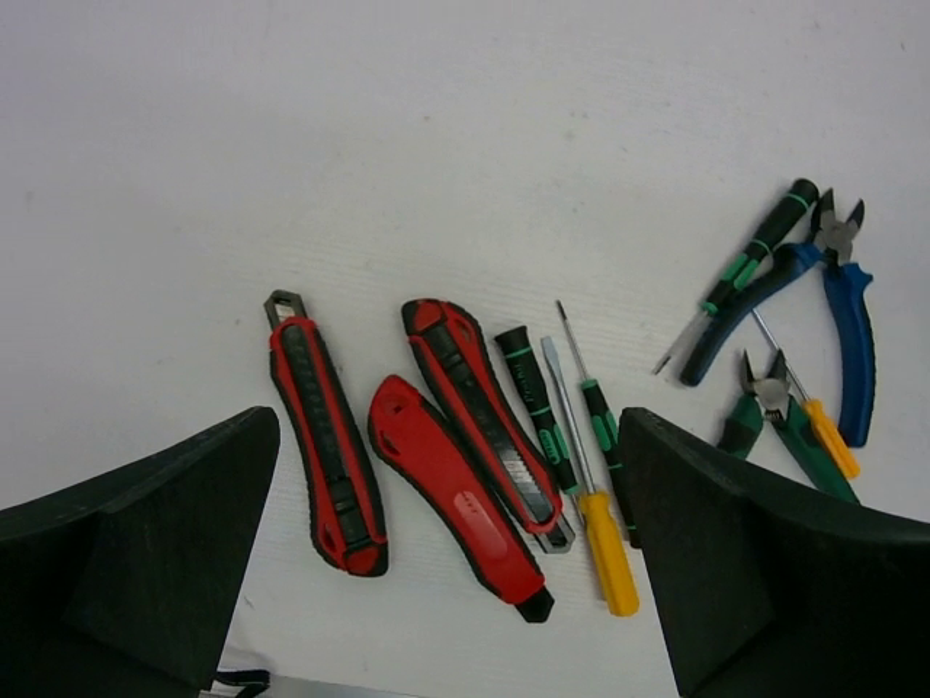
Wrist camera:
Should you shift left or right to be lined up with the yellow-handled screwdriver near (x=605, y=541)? right
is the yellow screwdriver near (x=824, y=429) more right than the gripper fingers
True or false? true
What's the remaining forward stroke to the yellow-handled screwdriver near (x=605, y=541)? 1.4 inches
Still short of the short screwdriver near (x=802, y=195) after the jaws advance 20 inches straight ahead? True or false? false
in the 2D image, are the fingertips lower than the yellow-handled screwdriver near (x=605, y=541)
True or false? false
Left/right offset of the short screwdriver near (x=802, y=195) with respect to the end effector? right: 8.0 inches
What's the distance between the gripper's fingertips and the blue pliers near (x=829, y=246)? 11.6 inches
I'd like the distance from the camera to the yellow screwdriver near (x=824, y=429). 12.9 inches
